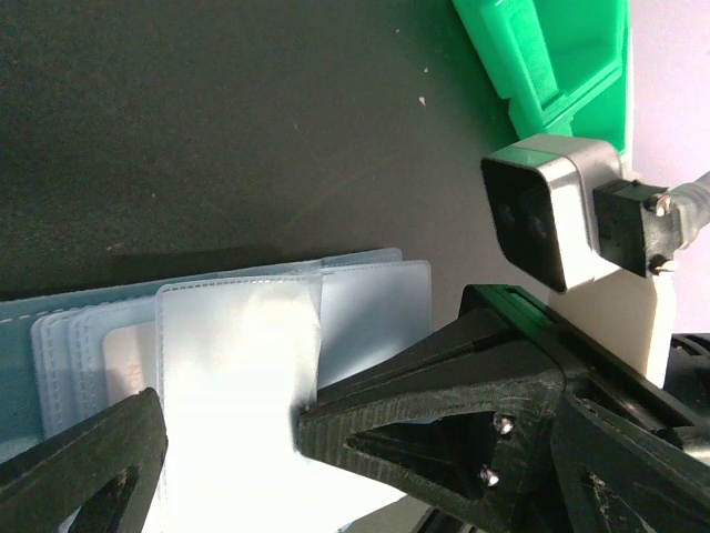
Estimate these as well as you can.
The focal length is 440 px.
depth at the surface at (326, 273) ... 14.6 centimeters
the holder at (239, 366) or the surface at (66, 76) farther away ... the holder at (239, 366)
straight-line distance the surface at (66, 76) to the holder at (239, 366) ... 7.7 centimeters
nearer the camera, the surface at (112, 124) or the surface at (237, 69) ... the surface at (112, 124)
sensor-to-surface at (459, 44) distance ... 26.5 centimeters
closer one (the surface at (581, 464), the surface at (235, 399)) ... the surface at (581, 464)
